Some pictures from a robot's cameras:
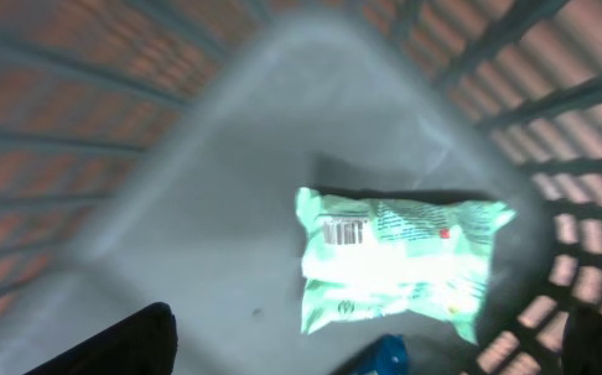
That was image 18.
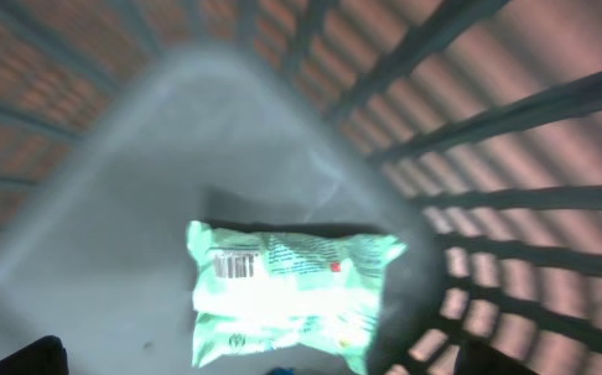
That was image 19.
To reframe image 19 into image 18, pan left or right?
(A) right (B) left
(B) left
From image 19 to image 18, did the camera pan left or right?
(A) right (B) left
(B) left
